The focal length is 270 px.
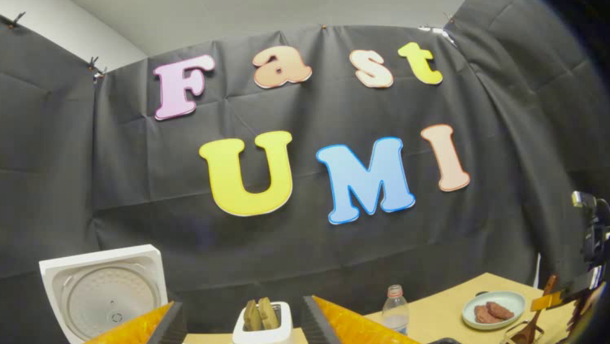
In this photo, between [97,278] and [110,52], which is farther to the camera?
[110,52]

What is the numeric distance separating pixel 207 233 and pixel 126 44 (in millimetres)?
2695

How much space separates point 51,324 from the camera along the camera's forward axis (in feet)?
1.351

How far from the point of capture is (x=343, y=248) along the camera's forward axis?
877 millimetres

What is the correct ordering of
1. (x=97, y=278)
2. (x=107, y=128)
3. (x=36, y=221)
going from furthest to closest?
(x=107, y=128)
(x=36, y=221)
(x=97, y=278)

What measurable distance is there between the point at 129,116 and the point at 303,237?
0.978 m

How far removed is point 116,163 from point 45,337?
901 millimetres

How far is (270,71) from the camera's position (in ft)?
3.377

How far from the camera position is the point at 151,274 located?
0.417 metres

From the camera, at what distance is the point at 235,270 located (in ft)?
2.797

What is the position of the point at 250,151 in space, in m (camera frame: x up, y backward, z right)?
(0.087, -0.948, -0.201)

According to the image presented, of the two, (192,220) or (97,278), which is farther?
(192,220)

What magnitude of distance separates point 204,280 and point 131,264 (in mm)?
522

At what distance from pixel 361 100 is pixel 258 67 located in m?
0.461

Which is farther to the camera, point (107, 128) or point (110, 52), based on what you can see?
point (110, 52)

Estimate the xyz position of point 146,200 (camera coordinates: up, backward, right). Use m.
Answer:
(-0.124, -0.878, -0.620)

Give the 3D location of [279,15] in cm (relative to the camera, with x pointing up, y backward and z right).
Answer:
(184.0, -223.2, -12.9)

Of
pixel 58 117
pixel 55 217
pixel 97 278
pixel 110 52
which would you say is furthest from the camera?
pixel 110 52

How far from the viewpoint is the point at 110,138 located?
93.5cm

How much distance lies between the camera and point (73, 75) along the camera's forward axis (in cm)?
82.4

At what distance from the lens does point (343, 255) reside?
872 millimetres

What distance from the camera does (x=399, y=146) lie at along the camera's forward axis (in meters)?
0.955

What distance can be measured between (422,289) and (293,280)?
50.3 cm
